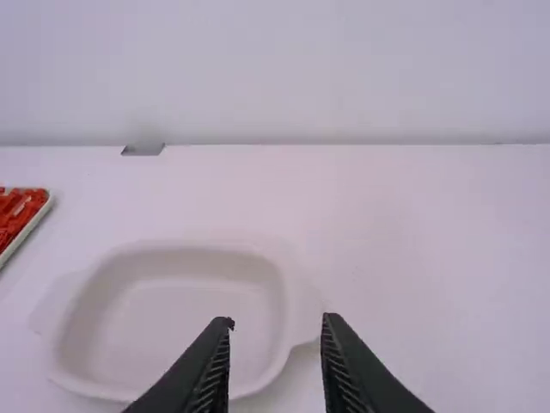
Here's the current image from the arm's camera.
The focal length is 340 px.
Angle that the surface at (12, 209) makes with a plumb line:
87 deg
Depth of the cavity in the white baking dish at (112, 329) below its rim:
3.9 cm
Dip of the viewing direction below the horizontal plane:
40 deg
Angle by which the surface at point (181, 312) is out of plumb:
89 deg
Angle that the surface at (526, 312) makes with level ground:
0 deg
